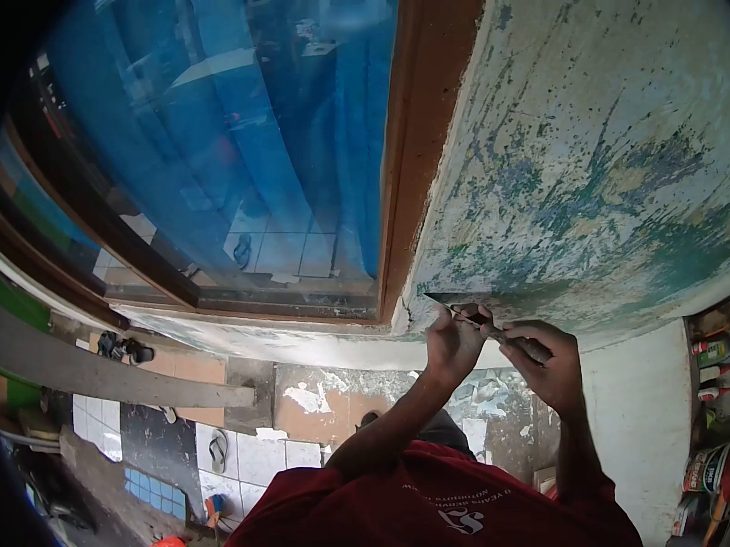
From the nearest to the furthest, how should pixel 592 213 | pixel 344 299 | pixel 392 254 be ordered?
pixel 592 213 < pixel 392 254 < pixel 344 299

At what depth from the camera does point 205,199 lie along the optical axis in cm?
183.3

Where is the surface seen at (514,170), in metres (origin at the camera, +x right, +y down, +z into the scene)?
(0.108, -0.078, 0.175)

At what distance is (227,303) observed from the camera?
0.643m

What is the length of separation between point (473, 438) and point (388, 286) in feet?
4.199

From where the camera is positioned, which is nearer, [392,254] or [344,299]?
[392,254]

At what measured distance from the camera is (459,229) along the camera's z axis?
253 mm

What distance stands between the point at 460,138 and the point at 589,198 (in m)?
0.138

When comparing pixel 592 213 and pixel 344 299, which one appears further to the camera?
pixel 344 299

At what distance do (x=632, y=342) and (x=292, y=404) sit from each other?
5.695 ft

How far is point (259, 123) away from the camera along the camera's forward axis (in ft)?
5.067

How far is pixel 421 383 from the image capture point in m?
0.367

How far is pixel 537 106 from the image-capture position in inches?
4.82

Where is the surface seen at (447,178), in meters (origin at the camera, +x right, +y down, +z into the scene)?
(0.060, -0.072, 0.195)

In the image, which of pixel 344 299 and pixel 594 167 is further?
pixel 344 299

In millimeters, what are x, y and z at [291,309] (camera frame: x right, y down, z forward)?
(-172, 81, 630)

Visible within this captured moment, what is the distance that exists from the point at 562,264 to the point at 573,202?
13.3 centimetres

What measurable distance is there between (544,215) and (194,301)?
757 mm

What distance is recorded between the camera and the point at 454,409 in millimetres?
1301

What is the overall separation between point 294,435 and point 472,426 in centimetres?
95.3

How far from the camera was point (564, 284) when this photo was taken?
342mm

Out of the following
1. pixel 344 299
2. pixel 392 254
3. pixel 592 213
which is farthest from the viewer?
pixel 344 299

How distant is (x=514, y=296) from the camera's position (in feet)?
1.315
